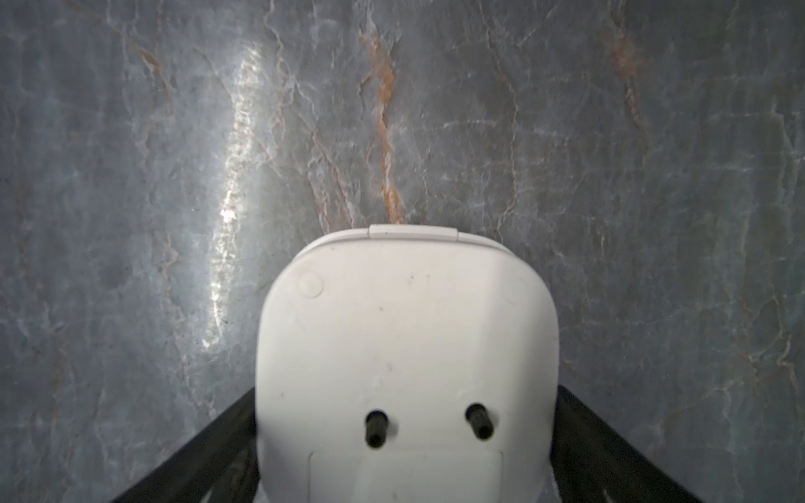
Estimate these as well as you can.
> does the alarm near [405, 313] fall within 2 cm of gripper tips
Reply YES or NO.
NO
